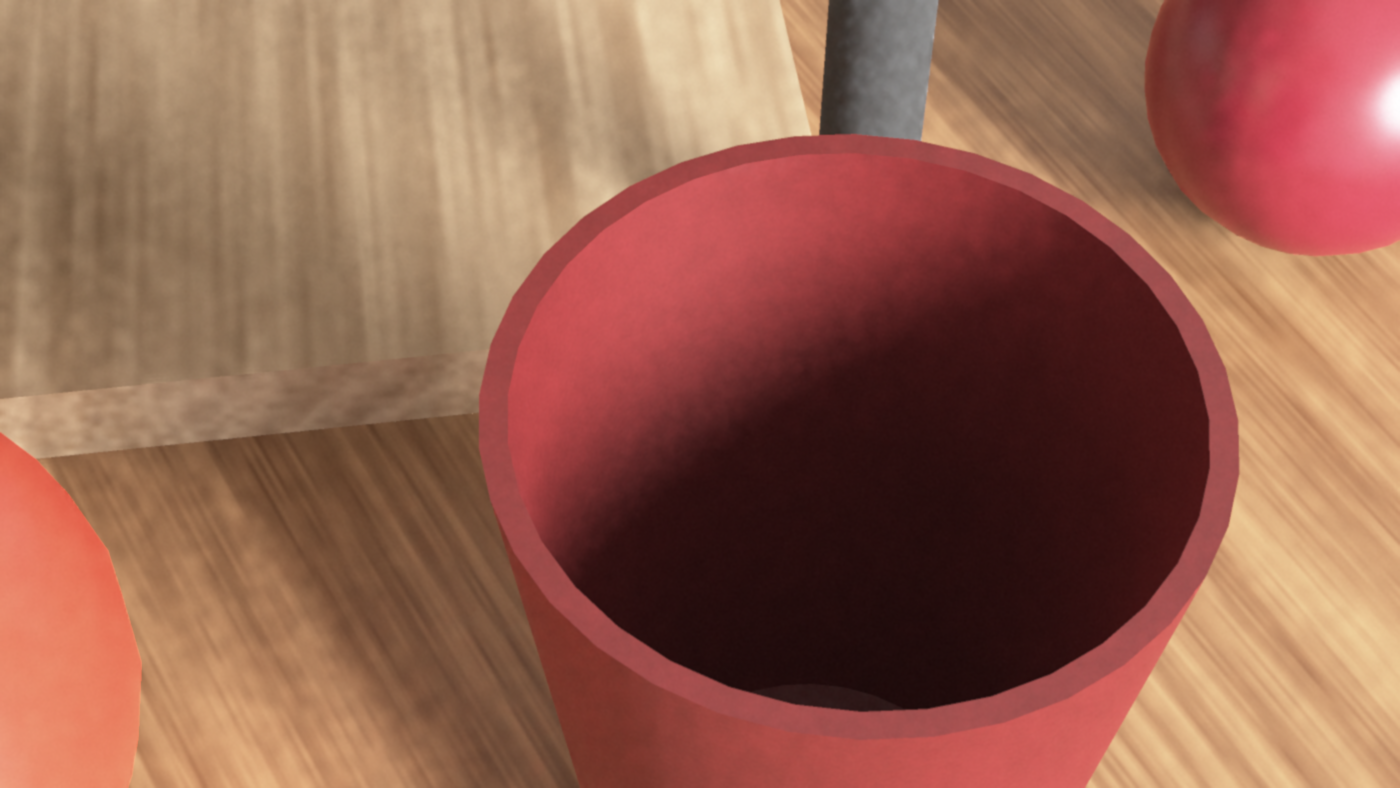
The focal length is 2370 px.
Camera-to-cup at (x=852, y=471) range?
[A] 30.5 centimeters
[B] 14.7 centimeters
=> A
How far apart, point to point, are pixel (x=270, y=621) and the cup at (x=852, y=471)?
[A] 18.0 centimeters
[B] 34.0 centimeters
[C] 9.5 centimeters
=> C
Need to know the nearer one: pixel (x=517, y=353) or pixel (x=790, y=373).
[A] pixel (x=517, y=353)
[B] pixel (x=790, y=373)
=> A
